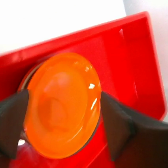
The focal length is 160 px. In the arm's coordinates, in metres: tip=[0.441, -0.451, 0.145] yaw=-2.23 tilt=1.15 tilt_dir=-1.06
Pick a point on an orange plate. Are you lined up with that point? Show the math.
Orange plate: at (62, 103)
Where the gripper would land if it went straight down: (31, 94)
Gap right in the image ≈ 0.056 m
Gap up in the image ≈ -0.014 m
Image right, in the arm's axes = (cos(yaw), sin(yaw)) = (cos(-2.23), sin(-2.23)) = (-0.612, -0.790)
Image up, in the arm's axes = (-sin(yaw), cos(yaw)) = (0.790, -0.612)
Move = gap right × image right + gap up × image up = 0.056 × (-0.612, -0.790) + (-0.014) × (0.790, -0.612) = (-0.045, -0.036) m
Goal = tip + move = (0.441, -0.451) + (-0.045, -0.036) = (0.396, -0.487) m
Distance to move = √((-0.045)² + (-0.036)²) = 0.058 m
Lined up (within 0.02 m)? 0.058 ≥ 0.02, so no
